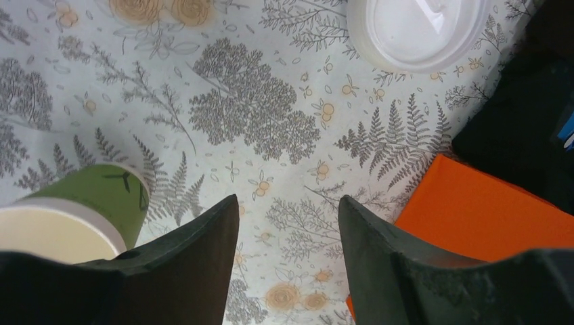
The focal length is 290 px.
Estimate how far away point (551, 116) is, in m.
0.256
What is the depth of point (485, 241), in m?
0.227
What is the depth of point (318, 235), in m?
0.321
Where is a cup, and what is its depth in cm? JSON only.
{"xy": [74, 217], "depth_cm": 15.9}
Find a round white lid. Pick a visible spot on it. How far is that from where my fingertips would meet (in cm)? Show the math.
Where the fingertips would meet: at (288, 201), depth ≈ 14.9 cm
Round white lid: at (416, 30), depth ≈ 21.9 cm
Ahead = object depth − fingertip depth = 21.9 − 14.9 = 7.0 cm
Right of the fingertips ≈ 9.6 cm
Down from the fingertips ≈ -12.0 cm
Distance = √(ahead² + right² + down²) = √(7.0² + 9.6² + (-12.0)²) = 16.9 cm
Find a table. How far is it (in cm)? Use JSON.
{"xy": [288, 200], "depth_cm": 30.0}
